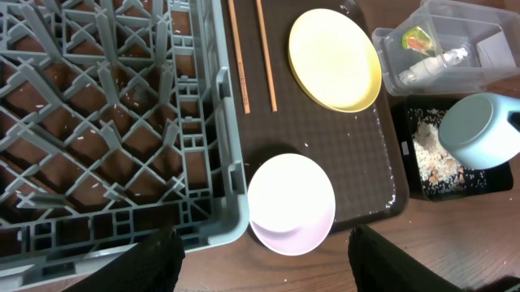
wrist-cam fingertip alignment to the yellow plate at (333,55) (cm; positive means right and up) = [12.0, 1.4]
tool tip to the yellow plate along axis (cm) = 39.7
